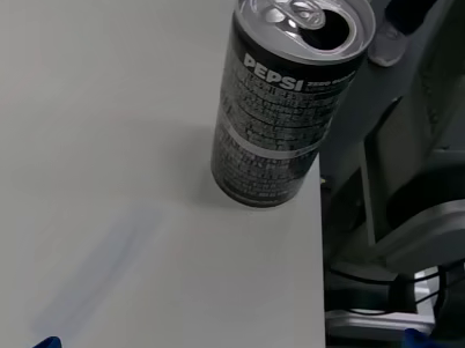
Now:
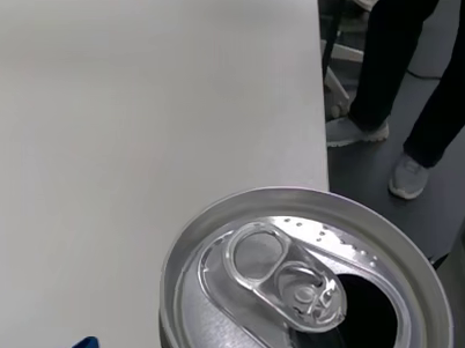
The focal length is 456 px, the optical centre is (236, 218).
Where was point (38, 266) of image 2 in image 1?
[106, 64]
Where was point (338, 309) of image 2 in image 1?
[321, 21]
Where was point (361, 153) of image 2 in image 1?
hidden
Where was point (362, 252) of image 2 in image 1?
[333, 0]
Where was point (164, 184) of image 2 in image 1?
[188, 8]
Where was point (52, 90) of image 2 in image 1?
out of view
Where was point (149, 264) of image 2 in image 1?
[185, 63]
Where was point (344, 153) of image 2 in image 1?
hidden
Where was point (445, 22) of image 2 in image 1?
out of view
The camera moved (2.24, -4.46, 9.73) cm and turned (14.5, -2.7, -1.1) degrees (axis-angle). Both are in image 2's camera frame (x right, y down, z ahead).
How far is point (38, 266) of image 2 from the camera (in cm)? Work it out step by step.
Match in image 1: (106, 64)
Lens distortion: small
With the camera's turn undone = (106, 64) rotated by (-14.5, 2.7, 1.1) degrees = (137, 184)
Disparity in x = 137 - 38 = 99 px
Pixels from centre = 137 - 236 = -99 px
Depth = (focal length × move right - pixels from centre × move ahead) / disparity = (456 × 2.24 - (-99) × 9.73) / 99 = (1021.44 - (-963.27)) / 99 = 1984.71 / 99 = 20.0 cm
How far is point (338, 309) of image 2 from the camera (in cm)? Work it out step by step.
Match in image 1: (321, 21)
Lens distortion: small
With the camera's turn undone = (321, 21) rotated by (-14.5, 2.7, 1.1) degrees = (339, 147)
Disparity in y = 147 - 309 = -162 px
Pixels from centre = 147 - 218 = -71 px
Depth = (focal length × move down - pixels from centre × move ahead) / disparity = (456 × (-4.46) - (-71) × 9.73) / (-162) = (-2033.76 - (-690.83)) / (-162) = -1342.93 / (-162) = 8.3 cm
